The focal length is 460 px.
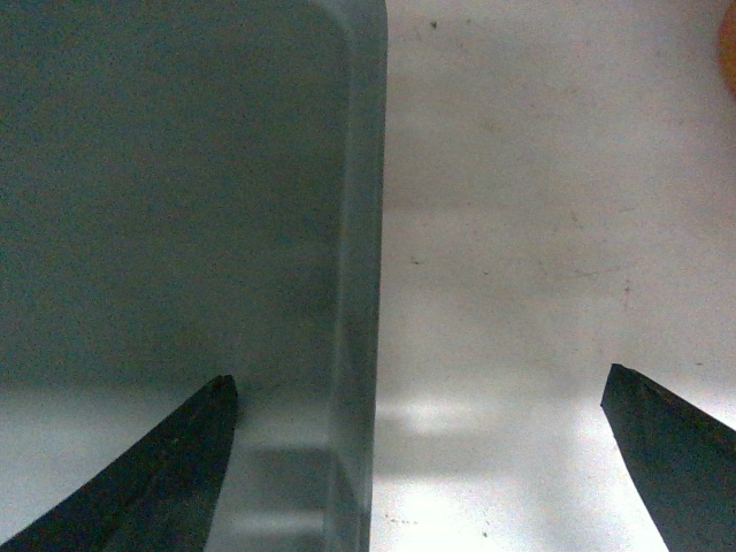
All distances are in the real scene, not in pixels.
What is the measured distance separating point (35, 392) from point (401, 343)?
0.267 feet

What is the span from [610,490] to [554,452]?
0.02 meters

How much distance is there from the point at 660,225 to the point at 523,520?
8.1 cm

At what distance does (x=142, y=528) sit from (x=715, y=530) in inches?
3.46

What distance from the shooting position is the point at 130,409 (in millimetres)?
100

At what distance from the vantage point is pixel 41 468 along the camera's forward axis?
0.10 m

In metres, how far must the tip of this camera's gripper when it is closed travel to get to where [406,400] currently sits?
0.006

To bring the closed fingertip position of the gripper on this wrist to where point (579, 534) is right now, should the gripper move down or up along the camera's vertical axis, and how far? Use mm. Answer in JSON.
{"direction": "down", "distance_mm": 33}

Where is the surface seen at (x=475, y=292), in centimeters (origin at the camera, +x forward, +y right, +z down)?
(11.3, 2.4, 0.2)

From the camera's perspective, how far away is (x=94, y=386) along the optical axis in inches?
3.98

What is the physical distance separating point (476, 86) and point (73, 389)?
0.401 ft

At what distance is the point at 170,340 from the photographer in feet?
0.34

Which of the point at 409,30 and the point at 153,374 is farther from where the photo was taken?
the point at 409,30

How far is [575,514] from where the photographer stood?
10.3 centimetres

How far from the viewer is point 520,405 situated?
106mm

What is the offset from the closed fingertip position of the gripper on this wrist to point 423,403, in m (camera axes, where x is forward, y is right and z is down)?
(0.004, 0.002, 0.004)

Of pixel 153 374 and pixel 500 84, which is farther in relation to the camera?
pixel 500 84

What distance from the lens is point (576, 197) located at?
4.63 inches

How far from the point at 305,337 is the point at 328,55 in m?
0.07

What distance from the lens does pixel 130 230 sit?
109mm

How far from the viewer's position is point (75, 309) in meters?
0.10

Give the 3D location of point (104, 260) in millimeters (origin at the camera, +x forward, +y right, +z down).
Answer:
(108, -63, -6)

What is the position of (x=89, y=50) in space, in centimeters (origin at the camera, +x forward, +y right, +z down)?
(12.0, -7.4, -6.1)

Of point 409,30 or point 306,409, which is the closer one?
point 306,409

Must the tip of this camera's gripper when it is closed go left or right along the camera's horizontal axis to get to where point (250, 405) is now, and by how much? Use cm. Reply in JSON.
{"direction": "left", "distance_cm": 3.6}
